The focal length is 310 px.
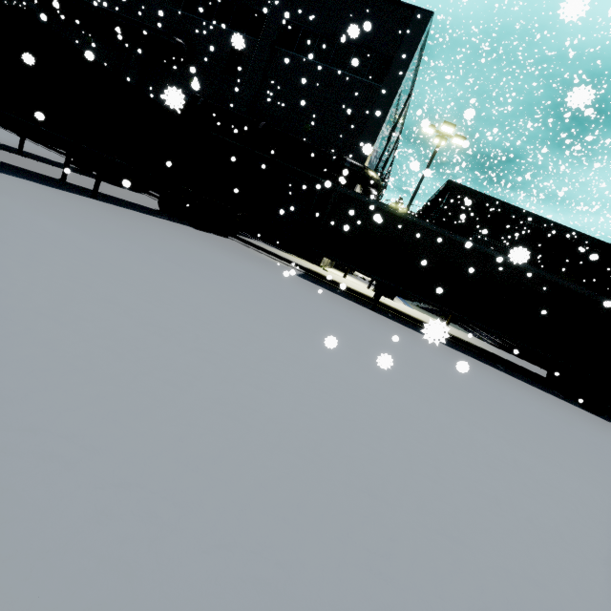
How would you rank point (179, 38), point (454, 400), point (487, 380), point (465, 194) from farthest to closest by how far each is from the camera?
1. point (465, 194)
2. point (179, 38)
3. point (487, 380)
4. point (454, 400)

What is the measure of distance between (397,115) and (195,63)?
14861 mm

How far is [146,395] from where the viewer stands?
7.88 feet

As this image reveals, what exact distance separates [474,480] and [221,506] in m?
2.83

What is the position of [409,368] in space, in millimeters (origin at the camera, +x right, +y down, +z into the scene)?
(2200, 1348, 6488)

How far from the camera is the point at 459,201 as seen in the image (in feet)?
80.5

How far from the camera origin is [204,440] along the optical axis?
7.25 ft

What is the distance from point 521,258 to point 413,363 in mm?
4394

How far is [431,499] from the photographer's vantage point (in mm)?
2668

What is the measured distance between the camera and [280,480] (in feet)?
7.06

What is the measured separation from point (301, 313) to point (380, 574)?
5441 millimetres

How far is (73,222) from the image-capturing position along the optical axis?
20.1ft

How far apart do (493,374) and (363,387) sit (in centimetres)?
824

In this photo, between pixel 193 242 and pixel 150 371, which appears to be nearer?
pixel 150 371

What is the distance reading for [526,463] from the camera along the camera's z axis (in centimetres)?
434

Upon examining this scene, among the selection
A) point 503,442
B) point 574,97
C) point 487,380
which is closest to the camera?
point 574,97

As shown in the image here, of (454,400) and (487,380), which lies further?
(487,380)

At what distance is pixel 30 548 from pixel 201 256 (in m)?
7.72

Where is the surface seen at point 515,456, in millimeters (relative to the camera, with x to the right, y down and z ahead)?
(3009, 2173, 4387)

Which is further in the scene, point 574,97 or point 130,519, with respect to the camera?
point 574,97

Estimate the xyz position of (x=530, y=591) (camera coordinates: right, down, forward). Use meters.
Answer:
(1.60, 2.03, 2.17)

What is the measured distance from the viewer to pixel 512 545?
2.54 m

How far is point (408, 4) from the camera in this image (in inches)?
654
